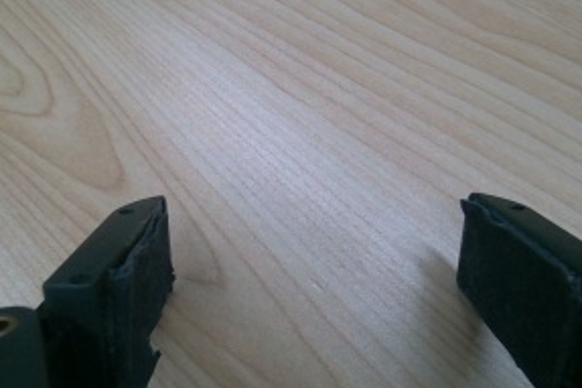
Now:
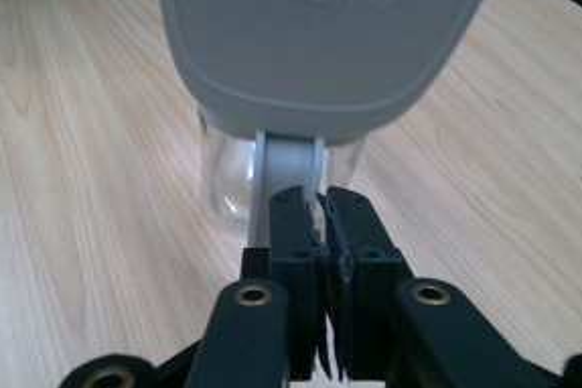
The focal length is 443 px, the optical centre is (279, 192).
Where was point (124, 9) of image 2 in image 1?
out of view
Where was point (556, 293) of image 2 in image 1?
out of view
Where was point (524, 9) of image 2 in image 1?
out of view
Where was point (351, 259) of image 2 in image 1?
on the gripper
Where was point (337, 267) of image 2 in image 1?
on the gripper
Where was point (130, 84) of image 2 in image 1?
out of view
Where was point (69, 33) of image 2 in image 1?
out of view
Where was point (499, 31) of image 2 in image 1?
out of view
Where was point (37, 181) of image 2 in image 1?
out of view
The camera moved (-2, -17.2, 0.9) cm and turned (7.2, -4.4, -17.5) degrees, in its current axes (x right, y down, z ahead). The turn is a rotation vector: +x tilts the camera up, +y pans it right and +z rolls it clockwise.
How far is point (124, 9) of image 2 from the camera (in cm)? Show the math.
Same point in image 1: out of view, so can't triangulate
Estimated depth ≈ 33.4 cm
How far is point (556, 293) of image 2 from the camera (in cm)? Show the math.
Same point in image 1: out of view, so can't triangulate
Estimated depth ≈ 22.6 cm
